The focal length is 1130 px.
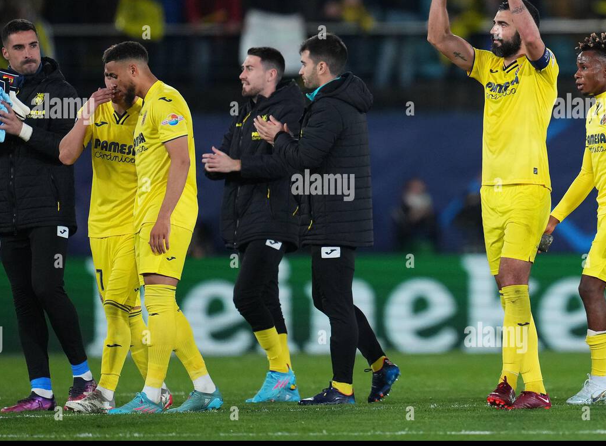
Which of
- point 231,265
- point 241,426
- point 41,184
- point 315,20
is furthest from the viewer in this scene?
point 315,20

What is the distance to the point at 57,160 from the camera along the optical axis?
306 inches

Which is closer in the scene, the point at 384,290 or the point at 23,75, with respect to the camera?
the point at 23,75

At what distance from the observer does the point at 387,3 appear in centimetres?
1551

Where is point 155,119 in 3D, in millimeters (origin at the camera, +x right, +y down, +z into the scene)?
(-926, -646, 7109)

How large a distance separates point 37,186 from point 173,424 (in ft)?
6.85

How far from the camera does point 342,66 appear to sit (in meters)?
7.81

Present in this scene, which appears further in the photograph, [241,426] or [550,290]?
[550,290]

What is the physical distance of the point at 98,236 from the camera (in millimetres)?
7652

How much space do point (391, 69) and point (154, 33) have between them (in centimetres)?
306

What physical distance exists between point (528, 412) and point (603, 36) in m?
2.73

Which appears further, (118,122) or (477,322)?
(477,322)

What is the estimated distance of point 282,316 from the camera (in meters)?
8.43

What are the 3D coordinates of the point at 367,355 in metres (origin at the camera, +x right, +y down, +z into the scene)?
(0.45, 0.93, 7.96)

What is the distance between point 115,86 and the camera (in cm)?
735

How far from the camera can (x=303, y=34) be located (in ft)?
46.6

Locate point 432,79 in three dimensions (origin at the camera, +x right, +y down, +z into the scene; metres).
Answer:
(1.65, -1.83, 14.41)

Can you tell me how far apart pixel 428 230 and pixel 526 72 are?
20.9 ft

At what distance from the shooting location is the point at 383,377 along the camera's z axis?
7.90 m

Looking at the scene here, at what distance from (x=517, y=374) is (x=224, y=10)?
8.92 metres

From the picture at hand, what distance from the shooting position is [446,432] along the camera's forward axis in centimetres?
625

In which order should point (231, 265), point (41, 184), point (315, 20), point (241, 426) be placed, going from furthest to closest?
point (315, 20)
point (231, 265)
point (41, 184)
point (241, 426)

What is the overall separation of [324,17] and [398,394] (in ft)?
24.6
